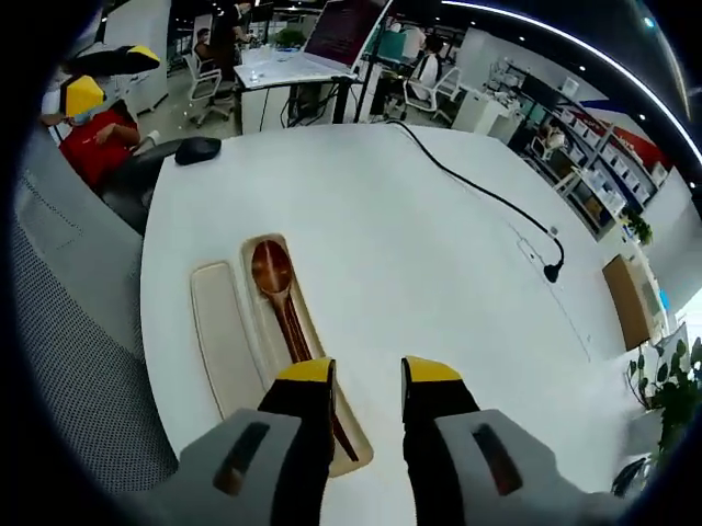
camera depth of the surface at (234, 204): 283 millimeters
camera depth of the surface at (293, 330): 201 millimeters
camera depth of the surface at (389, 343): 219 millimeters
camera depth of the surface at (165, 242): 222 millimeters
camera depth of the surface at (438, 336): 232 millimeters
